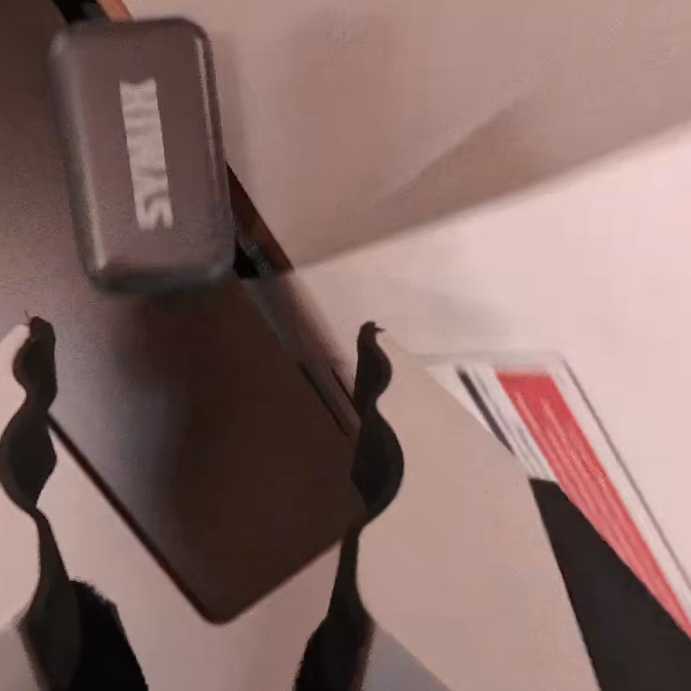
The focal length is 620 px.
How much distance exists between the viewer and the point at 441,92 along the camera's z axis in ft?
0.899

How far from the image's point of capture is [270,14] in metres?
0.246

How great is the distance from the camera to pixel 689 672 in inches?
2.89

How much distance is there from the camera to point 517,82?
0.286 meters

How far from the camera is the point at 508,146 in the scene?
11.30 inches

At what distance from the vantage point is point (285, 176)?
253mm

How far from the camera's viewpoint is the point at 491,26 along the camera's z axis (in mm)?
279

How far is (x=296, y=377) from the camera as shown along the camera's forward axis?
0.854ft
